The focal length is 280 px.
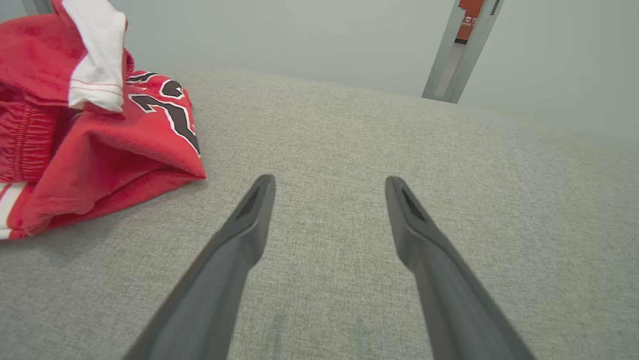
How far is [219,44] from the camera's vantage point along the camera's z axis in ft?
2.172

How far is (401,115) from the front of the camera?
1.156ft

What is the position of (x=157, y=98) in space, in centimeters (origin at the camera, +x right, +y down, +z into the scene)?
(-14.8, -7.4, 24.7)

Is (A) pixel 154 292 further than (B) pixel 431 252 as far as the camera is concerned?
Yes

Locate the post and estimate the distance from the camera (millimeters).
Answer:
(465, 37), 618 millimeters

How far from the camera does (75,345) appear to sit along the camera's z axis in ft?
0.472

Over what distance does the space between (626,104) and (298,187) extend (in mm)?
958

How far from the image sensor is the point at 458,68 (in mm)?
660

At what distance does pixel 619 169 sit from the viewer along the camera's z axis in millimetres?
316

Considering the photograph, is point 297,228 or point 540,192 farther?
point 540,192

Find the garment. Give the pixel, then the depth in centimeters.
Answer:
(75, 139), 15.1 centimeters

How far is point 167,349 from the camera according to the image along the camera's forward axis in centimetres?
5.5

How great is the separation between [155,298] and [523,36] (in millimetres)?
810

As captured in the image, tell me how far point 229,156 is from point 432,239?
0.213 metres

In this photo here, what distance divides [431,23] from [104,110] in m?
0.662

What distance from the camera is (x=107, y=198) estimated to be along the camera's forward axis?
19.3 centimetres

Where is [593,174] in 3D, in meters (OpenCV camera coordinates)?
(0.308, -0.006, 0.296)

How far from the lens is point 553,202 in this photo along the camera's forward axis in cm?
25.0
